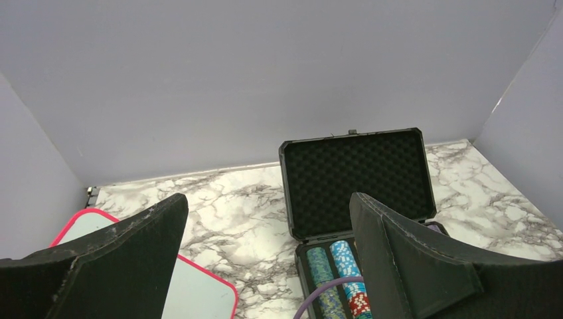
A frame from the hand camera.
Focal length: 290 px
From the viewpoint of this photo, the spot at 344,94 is 72 cm away.
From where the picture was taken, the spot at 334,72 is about 67 cm away.
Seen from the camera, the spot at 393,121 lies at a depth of 82 cm.
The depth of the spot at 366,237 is 12 cm.
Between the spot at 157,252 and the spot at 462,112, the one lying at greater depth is the spot at 462,112.
